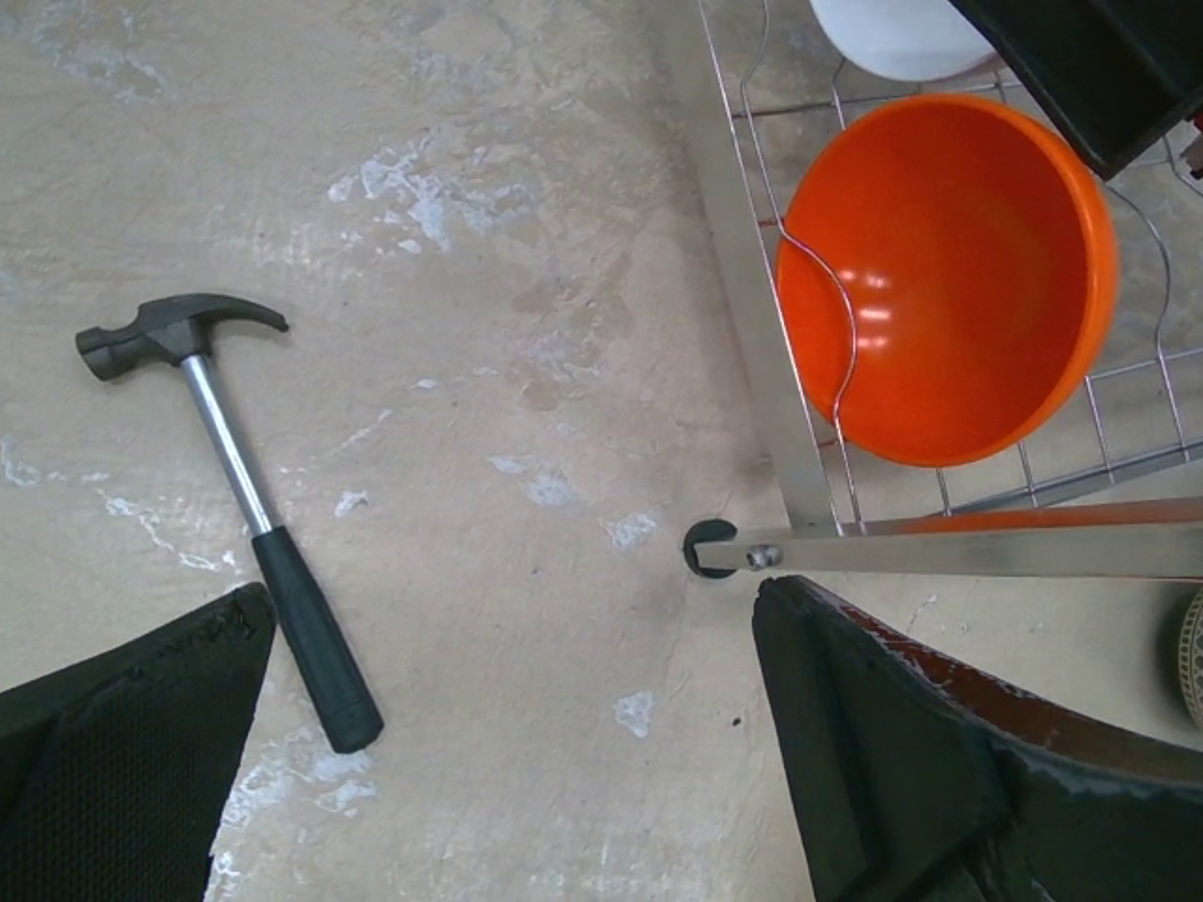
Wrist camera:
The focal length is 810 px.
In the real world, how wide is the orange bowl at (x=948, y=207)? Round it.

4 inches

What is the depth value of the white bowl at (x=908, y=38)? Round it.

10 inches

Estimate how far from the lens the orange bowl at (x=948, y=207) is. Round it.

10 inches

